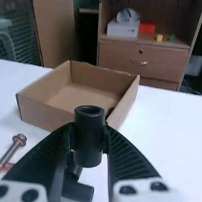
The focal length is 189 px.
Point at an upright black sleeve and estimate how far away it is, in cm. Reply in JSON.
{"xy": [89, 120], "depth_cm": 11.7}
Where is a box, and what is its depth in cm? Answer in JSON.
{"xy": [40, 105], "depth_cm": 27.3}
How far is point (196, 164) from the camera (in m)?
0.26
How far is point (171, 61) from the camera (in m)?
1.12
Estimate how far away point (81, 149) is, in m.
0.12
